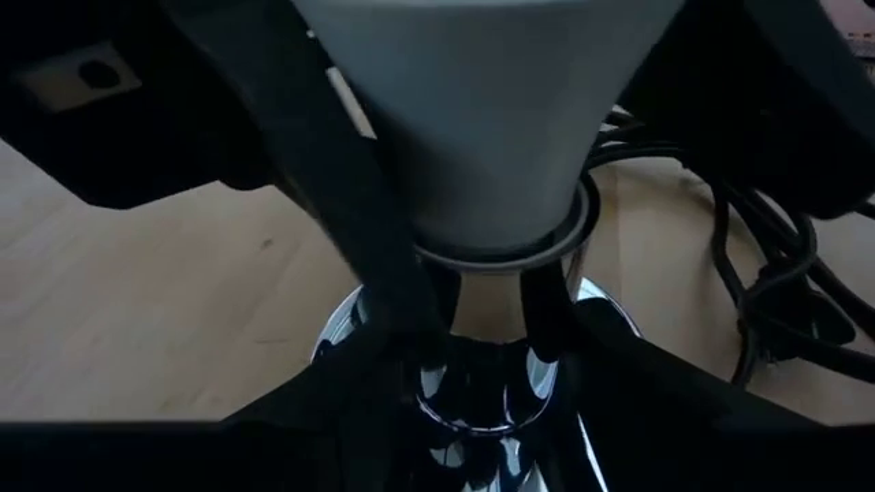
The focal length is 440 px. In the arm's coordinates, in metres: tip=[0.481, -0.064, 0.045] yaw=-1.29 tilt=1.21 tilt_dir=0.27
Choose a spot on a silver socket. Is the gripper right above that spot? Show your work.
Silver socket: at (470, 397)
Spot straight below the gripper: (474, 401)
Offset right in the image ~ -0.003 m
Offset up in the image ~ -0.017 m
Image right, in the arm's axes = (cos(yaw), sin(yaw)) = (cos(-1.29), sin(-1.29)) = (0.277, -0.961)
Image up, in the arm's axes = (-sin(yaw), cos(yaw)) = (0.961, 0.277)
Move = offset right * image right + offset up * image up = -0.003 * (0.277, -0.961) + (-0.017) * (0.961, 0.277) = (-0.017, -0.002) m
Target = tip + move = (0.481, -0.064) + (-0.017, -0.002) = (0.464, -0.066) m
Distance to move = sqrt((-0.017)**2 + (-0.002)**2) = 0.017 m
Lined up (within 0.02 m)? 0.017 < 0.02, so yes
